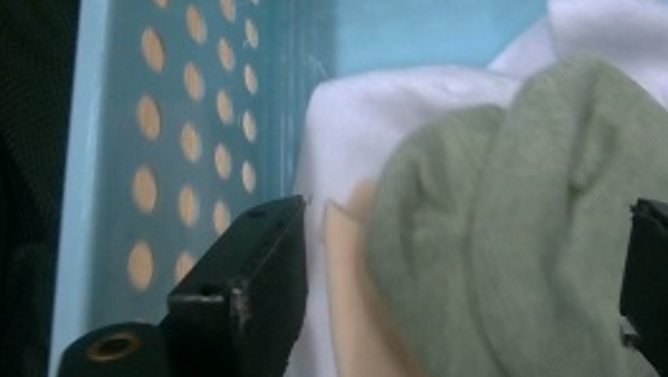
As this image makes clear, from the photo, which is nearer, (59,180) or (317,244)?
(317,244)

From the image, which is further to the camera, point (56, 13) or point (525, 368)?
point (56, 13)

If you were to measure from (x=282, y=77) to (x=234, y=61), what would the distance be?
0.096 feet

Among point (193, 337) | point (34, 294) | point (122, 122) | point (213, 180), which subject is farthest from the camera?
point (34, 294)

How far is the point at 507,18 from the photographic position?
6.90 inches

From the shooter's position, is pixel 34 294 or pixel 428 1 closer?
pixel 428 1

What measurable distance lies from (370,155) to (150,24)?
6.6cm

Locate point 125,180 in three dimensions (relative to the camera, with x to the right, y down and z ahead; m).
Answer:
(-0.039, -0.001, 0.110)

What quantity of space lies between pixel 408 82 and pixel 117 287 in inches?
3.75

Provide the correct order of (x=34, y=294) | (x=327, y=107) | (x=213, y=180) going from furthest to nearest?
1. (x=34, y=294)
2. (x=327, y=107)
3. (x=213, y=180)

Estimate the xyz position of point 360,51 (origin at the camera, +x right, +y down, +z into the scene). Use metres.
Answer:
(0.010, -0.045, 0.185)

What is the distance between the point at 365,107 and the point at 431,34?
0.04 m

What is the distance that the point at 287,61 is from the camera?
0.19 meters

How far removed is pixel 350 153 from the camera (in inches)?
6.33

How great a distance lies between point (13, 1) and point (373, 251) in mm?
209

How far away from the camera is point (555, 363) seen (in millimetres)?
124

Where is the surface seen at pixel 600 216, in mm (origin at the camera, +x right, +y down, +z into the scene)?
(65, 7, 127)

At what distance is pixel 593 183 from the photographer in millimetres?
132

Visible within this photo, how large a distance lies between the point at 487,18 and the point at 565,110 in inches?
2.09

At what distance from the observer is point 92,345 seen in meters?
0.07

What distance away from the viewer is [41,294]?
0.23m

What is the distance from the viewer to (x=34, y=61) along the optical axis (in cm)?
24.2

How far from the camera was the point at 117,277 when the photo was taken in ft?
0.35
